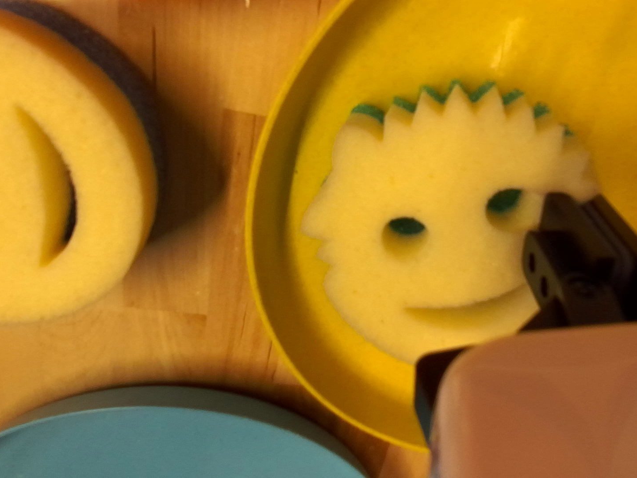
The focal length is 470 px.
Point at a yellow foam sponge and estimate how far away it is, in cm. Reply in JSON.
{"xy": [55, 143], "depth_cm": 13.4}
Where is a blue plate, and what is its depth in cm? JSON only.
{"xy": [137, 432], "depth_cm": 23.9}
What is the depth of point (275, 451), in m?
0.257
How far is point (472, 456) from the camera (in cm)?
6.3
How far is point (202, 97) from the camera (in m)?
0.170
